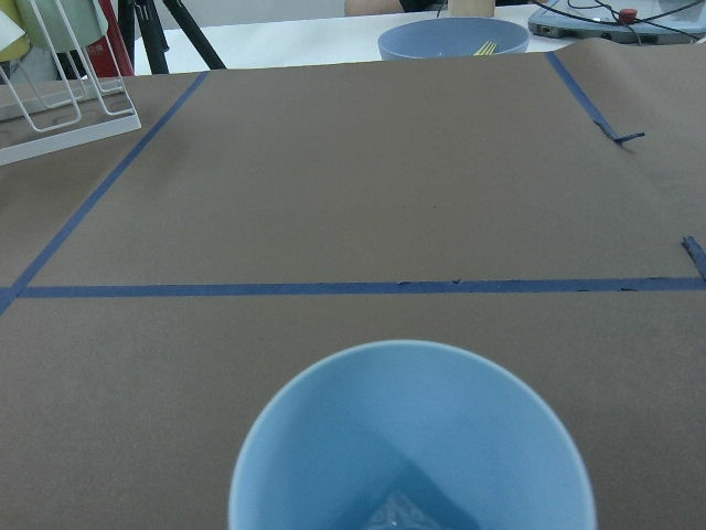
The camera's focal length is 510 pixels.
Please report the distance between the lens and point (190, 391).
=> Roughly 243 millimetres
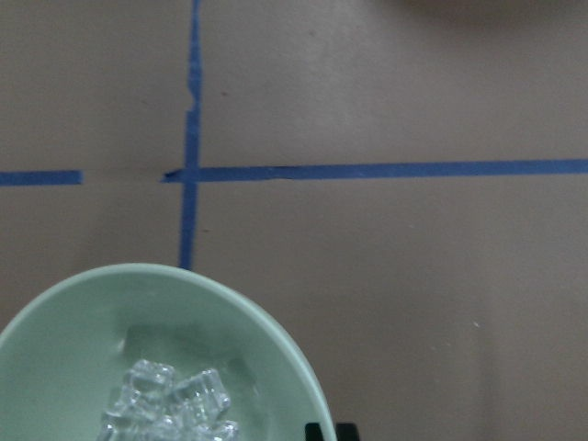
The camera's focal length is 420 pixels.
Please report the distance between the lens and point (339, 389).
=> Roughly 259 millimetres
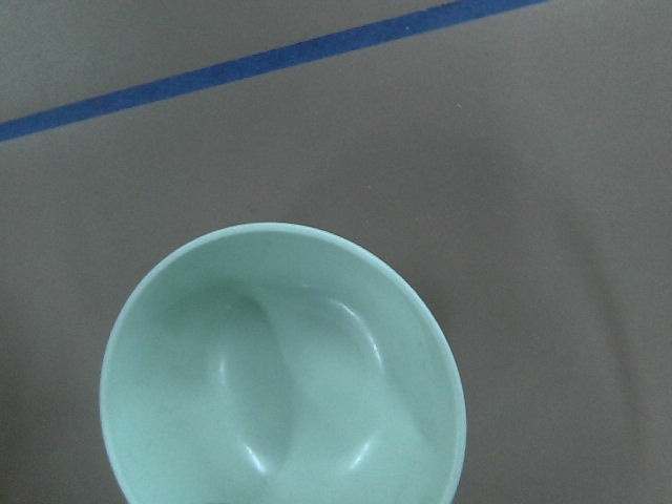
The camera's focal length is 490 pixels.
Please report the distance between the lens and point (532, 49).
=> Roughly 203 millimetres
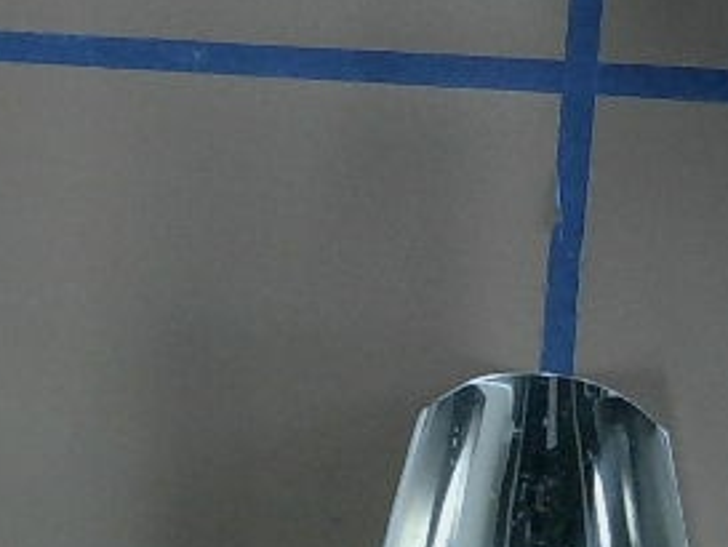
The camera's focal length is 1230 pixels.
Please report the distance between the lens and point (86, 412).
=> Roughly 390 millimetres
